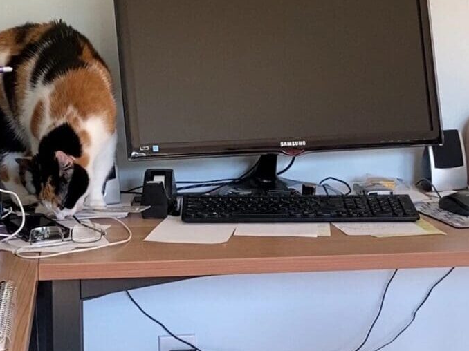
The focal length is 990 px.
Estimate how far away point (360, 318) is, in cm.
227.3
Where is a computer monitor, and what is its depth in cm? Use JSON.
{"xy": [274, 54], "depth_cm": 200.2}
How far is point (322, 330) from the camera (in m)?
2.263
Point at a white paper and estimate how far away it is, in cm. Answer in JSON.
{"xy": [381, 229], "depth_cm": 179.0}
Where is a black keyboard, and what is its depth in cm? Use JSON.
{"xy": [296, 209], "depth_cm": 184.7}
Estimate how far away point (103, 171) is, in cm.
197.7
